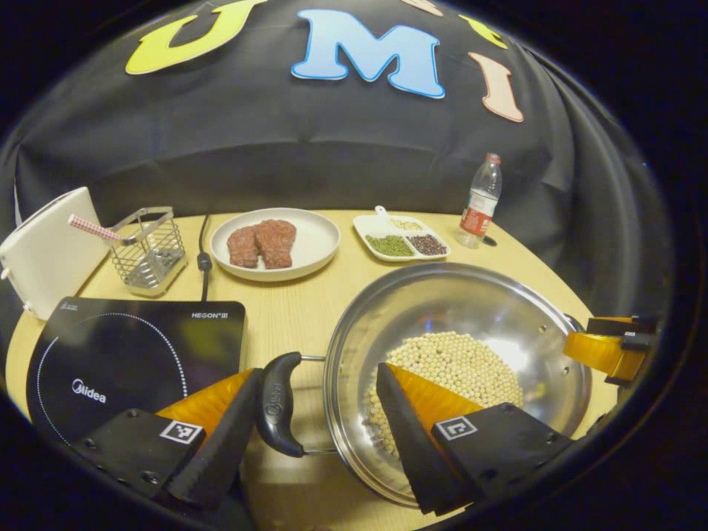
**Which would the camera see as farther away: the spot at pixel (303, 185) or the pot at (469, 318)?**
spot at pixel (303, 185)

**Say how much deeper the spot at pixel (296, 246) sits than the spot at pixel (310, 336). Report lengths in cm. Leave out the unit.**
13.6

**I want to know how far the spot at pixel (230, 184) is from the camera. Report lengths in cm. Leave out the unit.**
42.5

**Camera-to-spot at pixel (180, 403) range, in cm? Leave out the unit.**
7.3

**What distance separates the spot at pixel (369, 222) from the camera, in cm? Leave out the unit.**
46.1

